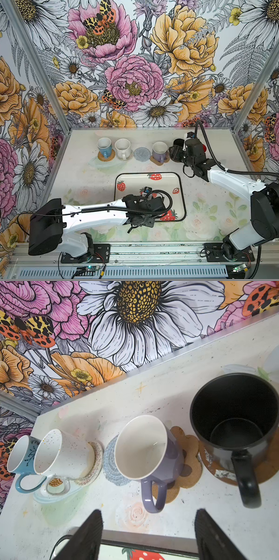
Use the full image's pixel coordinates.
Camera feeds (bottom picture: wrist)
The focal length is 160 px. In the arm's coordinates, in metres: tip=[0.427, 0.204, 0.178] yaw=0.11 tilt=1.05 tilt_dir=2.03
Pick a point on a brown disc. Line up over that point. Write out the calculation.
Brown disc: pixel (273, 458)
Going straight down, the gripper lands at: (206, 516)
Gap right in the picture ≈ 0.097 m
Gap up in the picture ≈ 0.062 m
Picture right, in the arm's axes = (cos(yaw), sin(yaw)) = (cos(0.11), sin(0.11)) = (0.994, 0.110)
Picture up, in the arm's axes = (-sin(yaw), cos(yaw)) = (-0.110, 0.994)
Move = gap right × picture right + gap up × picture up = 0.097 × (0.994, 0.110) + 0.062 × (-0.110, 0.994) = (0.090, 0.072) m
Goal = tip + move = (0.427, 0.204) + (0.090, 0.072) = (0.517, 0.276) m
Length of the move = √(0.090² + 0.072²) = 0.115 m
Lined up already (within 0.02 m)? 0.115 ≥ 0.02, so no
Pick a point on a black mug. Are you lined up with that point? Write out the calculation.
Black mug: pixel (234, 416)
Going straight down, the gripper lands at: (206, 516)
Gap right in the picture ≈ 0.068 m
Gap up in the picture ≈ 0.123 m
Picture right, in the arm's axes = (cos(yaw), sin(yaw)) = (cos(0.11), sin(0.11)) = (0.994, 0.110)
Picture up, in the arm's axes = (-sin(yaw), cos(yaw)) = (-0.110, 0.994)
Move = gap right × picture right + gap up × picture up = 0.068 × (0.994, 0.110) + 0.123 × (-0.110, 0.994) = (0.054, 0.130) m
Goal = tip + move = (0.427, 0.204) + (0.054, 0.130) = (0.481, 0.334) m
Length of the move = √(0.054² + 0.130²) = 0.141 m
Lined up (within 0.02 m)? 0.141 ≥ 0.02, so no
